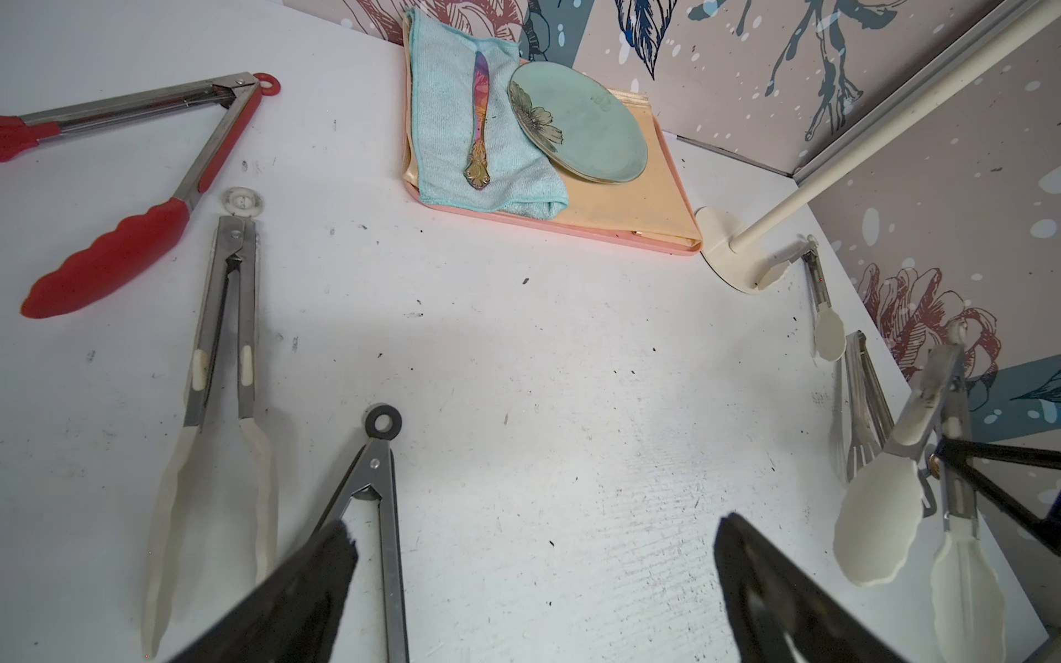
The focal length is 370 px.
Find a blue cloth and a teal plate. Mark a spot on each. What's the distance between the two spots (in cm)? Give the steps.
Blue cloth: pixel (525, 189), depth: about 36.0 cm
Teal plate: pixel (572, 118), depth: about 49.4 cm
Offset across the image: about 14.7 cm
Depth offset = 49.4 - 36.0 = 13.4 cm
Straight-line distance = sqrt(offset across the image^2 + depth offset^2) = sqrt(14.7^2 + 13.4^2) = 19.9 cm
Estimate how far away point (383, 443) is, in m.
0.24
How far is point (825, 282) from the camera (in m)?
0.56
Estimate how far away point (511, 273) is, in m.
0.36
